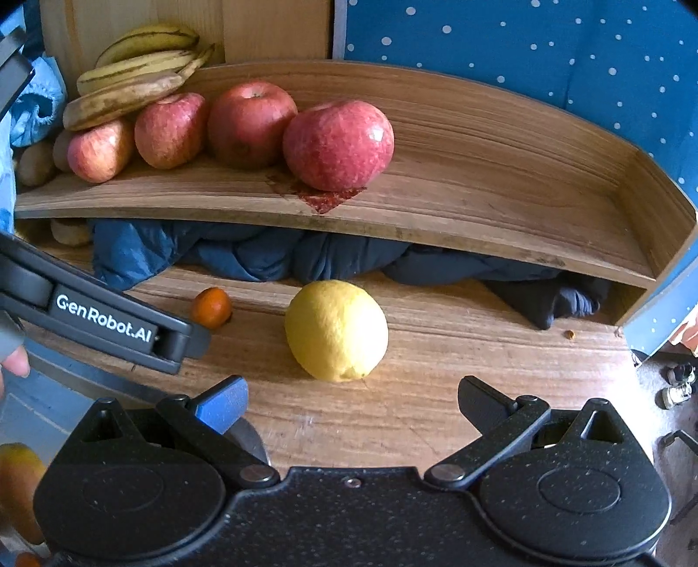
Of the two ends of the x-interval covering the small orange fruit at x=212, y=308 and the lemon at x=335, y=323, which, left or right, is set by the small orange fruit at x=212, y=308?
left
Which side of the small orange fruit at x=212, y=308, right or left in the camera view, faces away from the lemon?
left
